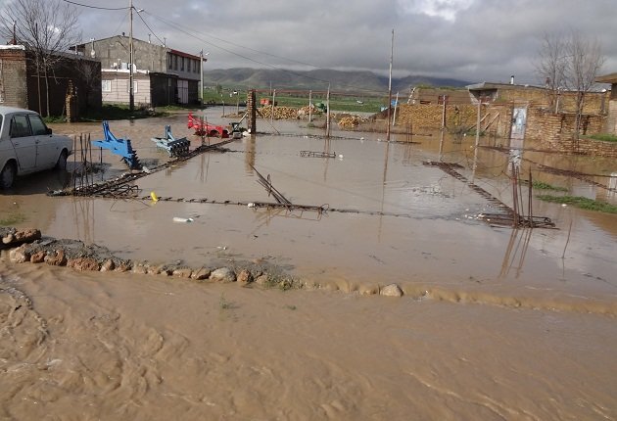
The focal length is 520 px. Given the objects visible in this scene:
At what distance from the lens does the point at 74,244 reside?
669cm

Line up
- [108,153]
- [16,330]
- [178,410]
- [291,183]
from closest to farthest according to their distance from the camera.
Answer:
[178,410], [16,330], [291,183], [108,153]

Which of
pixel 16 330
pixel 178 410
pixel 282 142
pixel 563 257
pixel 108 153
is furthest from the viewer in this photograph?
pixel 282 142

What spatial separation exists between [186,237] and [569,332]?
16.2 ft

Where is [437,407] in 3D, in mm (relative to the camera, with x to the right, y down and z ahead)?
(925, 1417, 3758)

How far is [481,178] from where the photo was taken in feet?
49.0

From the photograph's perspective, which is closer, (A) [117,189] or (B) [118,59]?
(A) [117,189]

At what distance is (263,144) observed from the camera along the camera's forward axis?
21.7 m

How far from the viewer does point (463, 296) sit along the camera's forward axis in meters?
5.88

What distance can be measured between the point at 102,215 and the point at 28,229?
1653 mm

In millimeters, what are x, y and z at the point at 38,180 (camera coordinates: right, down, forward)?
(-5736, -635, 11125)

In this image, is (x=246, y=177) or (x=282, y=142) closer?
(x=246, y=177)

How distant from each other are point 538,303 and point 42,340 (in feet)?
16.3

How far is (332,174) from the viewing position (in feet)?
46.3

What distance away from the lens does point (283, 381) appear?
13.0ft

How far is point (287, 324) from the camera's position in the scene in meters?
4.91

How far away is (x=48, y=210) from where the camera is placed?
8656mm

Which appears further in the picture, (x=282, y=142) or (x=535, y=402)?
(x=282, y=142)

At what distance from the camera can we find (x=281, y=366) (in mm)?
4168

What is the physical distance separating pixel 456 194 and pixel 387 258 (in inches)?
228

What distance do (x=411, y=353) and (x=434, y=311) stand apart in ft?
3.35

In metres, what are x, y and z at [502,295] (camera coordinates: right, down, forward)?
(2.22, 0.97, 5.97)

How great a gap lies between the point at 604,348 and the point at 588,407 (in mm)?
1196
